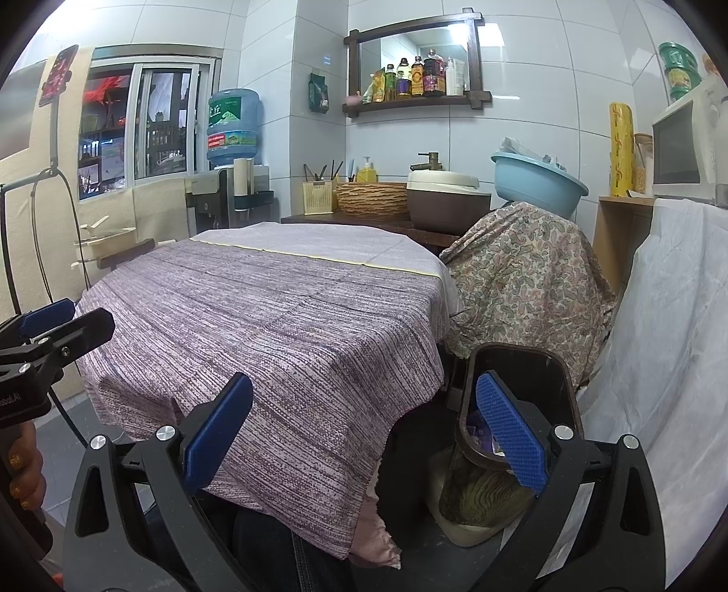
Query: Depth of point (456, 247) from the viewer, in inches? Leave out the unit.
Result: 29.9
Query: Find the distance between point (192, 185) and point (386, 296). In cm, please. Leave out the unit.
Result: 131.6
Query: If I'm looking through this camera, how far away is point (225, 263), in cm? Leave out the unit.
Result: 51.4
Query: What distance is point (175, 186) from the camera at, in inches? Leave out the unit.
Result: 44.0
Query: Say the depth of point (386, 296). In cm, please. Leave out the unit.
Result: 37.2
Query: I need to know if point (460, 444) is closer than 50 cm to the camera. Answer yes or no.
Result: yes
